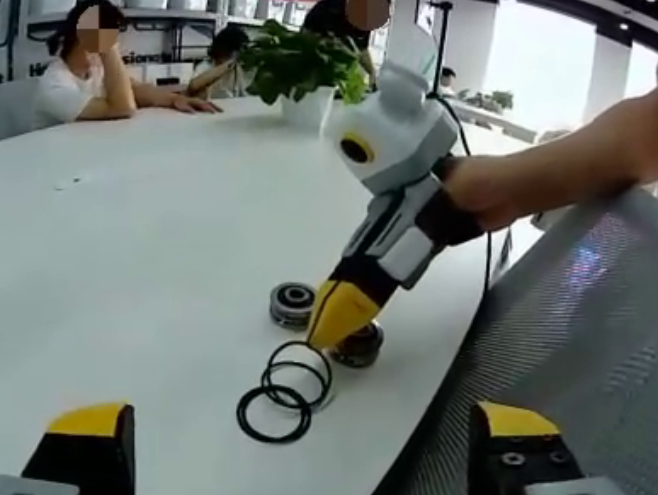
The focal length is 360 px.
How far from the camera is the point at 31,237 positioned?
326mm

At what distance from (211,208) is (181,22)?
2784 millimetres

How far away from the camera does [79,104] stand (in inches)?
34.02

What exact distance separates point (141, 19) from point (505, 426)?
9.782 feet

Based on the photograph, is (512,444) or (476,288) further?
(476,288)

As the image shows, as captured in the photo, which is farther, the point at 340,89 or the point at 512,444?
the point at 340,89

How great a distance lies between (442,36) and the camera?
1.95 metres

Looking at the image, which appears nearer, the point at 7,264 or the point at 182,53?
the point at 7,264

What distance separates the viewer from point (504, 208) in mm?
254

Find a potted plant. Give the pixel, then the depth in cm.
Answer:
[305, 63], 84.3 cm

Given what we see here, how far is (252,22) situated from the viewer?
2615mm

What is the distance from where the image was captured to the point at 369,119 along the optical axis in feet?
0.73

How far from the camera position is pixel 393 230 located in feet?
0.73

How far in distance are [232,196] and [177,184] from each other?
0.315ft

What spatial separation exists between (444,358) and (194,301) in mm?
214

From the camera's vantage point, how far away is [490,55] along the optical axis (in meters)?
4.61

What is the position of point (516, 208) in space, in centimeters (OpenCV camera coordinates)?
(14.7, -3.0, 25.5)

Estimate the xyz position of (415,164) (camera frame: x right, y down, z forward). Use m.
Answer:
(0.056, -0.054, 0.224)
